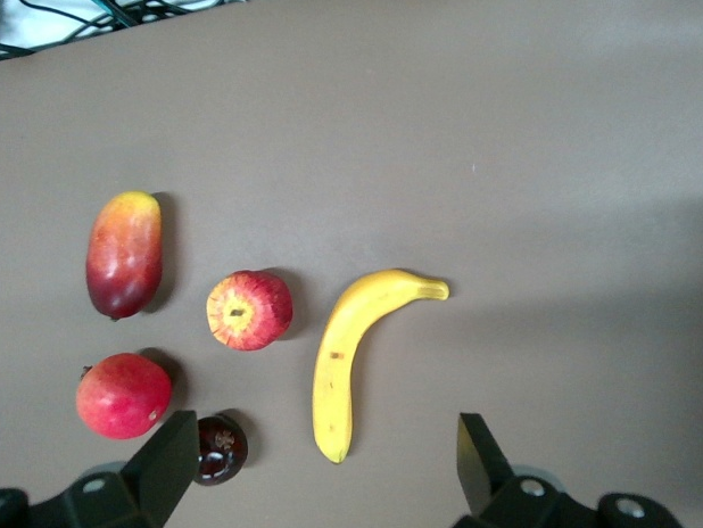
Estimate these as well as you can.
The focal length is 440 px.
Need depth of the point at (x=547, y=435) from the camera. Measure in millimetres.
387 millimetres
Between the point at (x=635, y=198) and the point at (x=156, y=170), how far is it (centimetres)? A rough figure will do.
44 centimetres
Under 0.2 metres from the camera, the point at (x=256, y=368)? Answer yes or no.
no
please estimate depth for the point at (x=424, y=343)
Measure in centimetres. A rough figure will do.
40 centimetres
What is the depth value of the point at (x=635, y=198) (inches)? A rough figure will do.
14 inches
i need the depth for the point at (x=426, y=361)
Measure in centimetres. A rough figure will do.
40 centimetres
